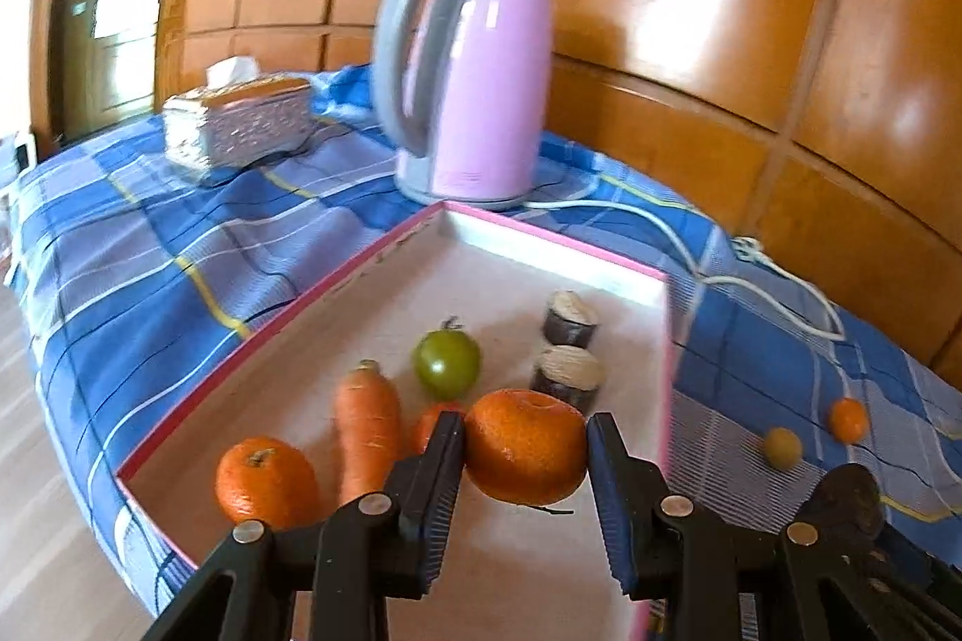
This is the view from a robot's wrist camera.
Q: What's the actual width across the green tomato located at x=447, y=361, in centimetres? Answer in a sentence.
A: Measured across, the green tomato located at x=447, y=361 comes to 3.4 centimetres.
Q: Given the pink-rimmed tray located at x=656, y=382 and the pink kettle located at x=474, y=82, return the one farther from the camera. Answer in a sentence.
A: Of the two, the pink-rimmed tray located at x=656, y=382 and the pink kettle located at x=474, y=82, the farther is the pink kettle.
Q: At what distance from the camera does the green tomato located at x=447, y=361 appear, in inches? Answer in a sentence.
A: From the lens, the green tomato located at x=447, y=361 is about 7.7 inches away.
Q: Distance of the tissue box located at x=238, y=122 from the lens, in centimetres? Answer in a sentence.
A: Relative to the camera, the tissue box located at x=238, y=122 sits at a depth of 35.7 centimetres.
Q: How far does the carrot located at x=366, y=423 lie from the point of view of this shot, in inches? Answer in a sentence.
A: The z-distance from the camera to the carrot located at x=366, y=423 is 6.1 inches.
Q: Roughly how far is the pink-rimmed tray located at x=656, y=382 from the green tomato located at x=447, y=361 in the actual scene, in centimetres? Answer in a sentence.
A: The pink-rimmed tray located at x=656, y=382 and the green tomato located at x=447, y=361 sit about 11.5 centimetres from each other.
